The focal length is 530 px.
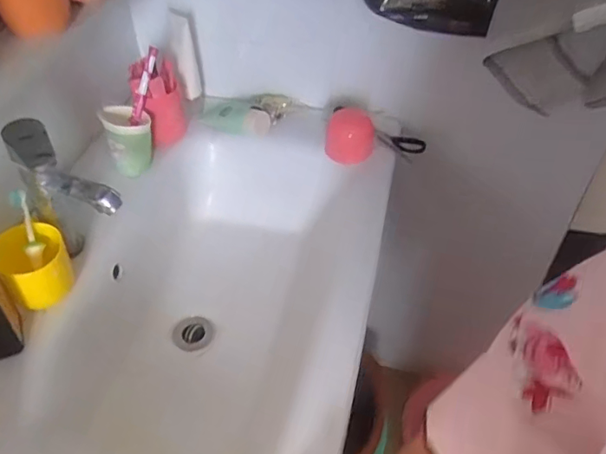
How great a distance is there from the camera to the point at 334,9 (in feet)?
2.824

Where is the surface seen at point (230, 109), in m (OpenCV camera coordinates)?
(-0.128, -0.205, 0.928)

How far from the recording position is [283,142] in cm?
91.9

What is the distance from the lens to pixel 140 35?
0.963 m

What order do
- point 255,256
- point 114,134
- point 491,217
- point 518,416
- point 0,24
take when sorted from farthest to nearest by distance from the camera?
point 491,217, point 255,256, point 114,134, point 0,24, point 518,416

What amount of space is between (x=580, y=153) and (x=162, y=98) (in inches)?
26.79

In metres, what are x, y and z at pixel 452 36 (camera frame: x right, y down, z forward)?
(0.195, -0.248, 0.703)

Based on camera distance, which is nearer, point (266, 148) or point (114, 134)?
point (114, 134)

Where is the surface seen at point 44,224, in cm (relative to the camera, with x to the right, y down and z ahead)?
(-31.5, -0.3, 63.4)

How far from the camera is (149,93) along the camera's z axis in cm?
80.1

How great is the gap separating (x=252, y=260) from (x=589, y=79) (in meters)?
0.542

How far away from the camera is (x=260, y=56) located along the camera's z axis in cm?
100.1

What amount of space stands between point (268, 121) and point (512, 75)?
39.2cm

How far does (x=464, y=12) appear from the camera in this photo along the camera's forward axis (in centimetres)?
66.5

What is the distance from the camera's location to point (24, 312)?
62.3 cm

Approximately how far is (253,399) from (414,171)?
0.459 meters

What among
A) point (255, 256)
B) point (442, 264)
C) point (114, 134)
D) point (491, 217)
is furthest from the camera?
point (442, 264)

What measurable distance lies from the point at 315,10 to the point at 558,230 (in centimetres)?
63.6

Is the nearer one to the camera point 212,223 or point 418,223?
point 212,223

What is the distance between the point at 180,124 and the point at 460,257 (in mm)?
635

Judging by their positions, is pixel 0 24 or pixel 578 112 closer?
pixel 0 24

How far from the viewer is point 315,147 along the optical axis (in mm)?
937

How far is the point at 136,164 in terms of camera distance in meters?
0.811
